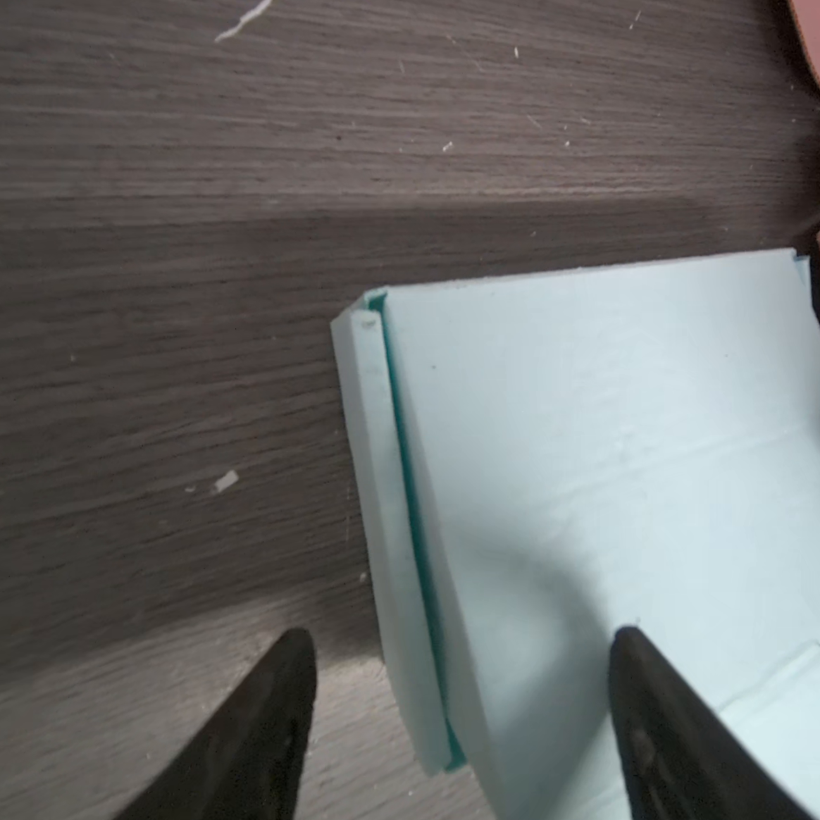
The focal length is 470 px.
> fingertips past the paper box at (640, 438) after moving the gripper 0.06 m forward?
yes
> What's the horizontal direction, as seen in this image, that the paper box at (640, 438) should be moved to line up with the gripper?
left
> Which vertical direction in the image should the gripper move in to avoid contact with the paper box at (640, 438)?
down
